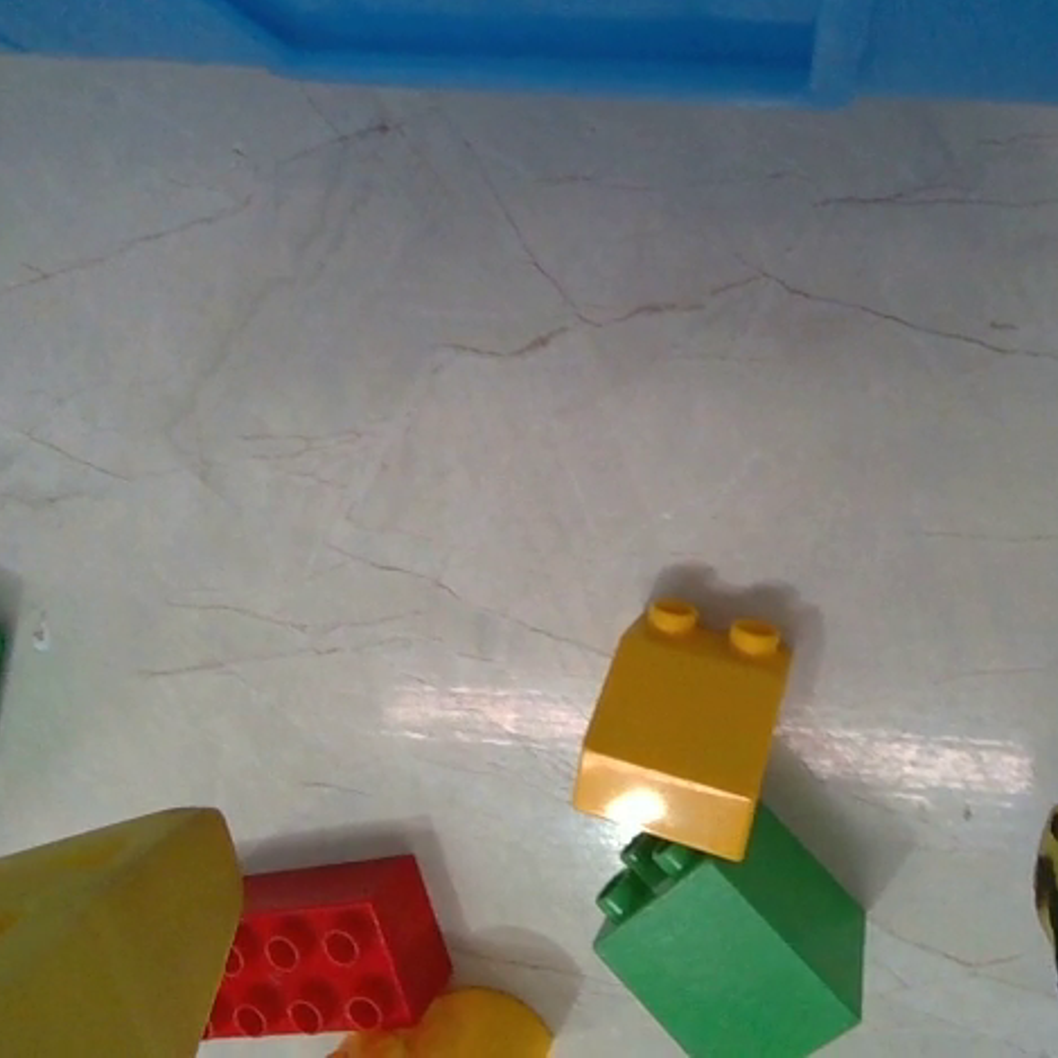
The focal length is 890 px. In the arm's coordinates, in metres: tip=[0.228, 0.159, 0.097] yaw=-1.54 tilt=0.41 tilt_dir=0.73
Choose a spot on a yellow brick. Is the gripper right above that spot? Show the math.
Yellow brick: at (682, 707)
Where the gripper would land: (741, 648)
Gap right in the image: about -0.009 m
Gap up in the image: about -0.009 m
Image right, in the arm's axes = (cos(yaw), sin(yaw)) = (cos(-1.54), sin(-1.54)) = (0.031, -1.000)
Image up, in the arm's axes = (-sin(yaw), cos(yaw)) = (1.000, 0.031)
Move = gap right * image right + gap up * image up = -0.009 * (0.031, -1.000) + (-0.009) * (1.000, 0.031) = (-0.009, 0.009) m
Goal = tip + move = (0.228, 0.159) + (-0.009, 0.009) = (0.219, 0.168) m
Distance to move = sqrt((-0.009)^2 + 0.009^2) = 0.013 m
Lined up (within 0.02 m)? 0.013 < 0.02, so yes
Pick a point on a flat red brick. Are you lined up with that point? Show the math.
Flat red brick: at (341, 948)
Where the gripper would land: (741, 648)
Gap right in the image: about -0.086 m
Gap up in the image: about -0.073 m
Image right, in the arm's axes = (cos(yaw), sin(yaw)) = (cos(-1.54), sin(-1.54)) = (0.031, -1.000)
Image up, in the arm's axes = (-sin(yaw), cos(yaw)) = (1.000, 0.031)
Move = gap right * image right + gap up * image up = -0.086 * (0.031, -1.000) + (-0.073) * (1.000, 0.031) = (-0.076, 0.084) m
Goal = tip + move = (0.228, 0.159) + (-0.076, 0.084) = (0.152, 0.243) m
Distance to move = sqrt((-0.076)^2 + 0.084^2) = 0.113 m
Lined up (within 0.02 m)? 0.113 >= 0.02, so no
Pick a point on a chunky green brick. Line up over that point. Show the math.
Chunky green brick: at (734, 935)
Where the gripper would land: (741, 648)
Gap right in the image: about 0.003 m
Gap up in the image: about -0.047 m
Image right, in the arm's axes = (cos(yaw), sin(yaw)) = (cos(-1.54), sin(-1.54)) = (0.031, -1.000)
Image up, in the arm's axes = (-sin(yaw), cos(yaw)) = (1.000, 0.031)
Move = gap right * image right + gap up * image up = 0.003 * (0.031, -1.000) + (-0.047) * (1.000, 0.031) = (-0.047, -0.004) m
Goal = tip + move = (0.228, 0.159) + (-0.047, -0.004) = (0.181, 0.155) m
Distance to move = sqrt((-0.047)^2 + (-0.004)^2) = 0.047 m
Lined up to begin with (within 0.02 m)? 0.047 >= 0.02, so no
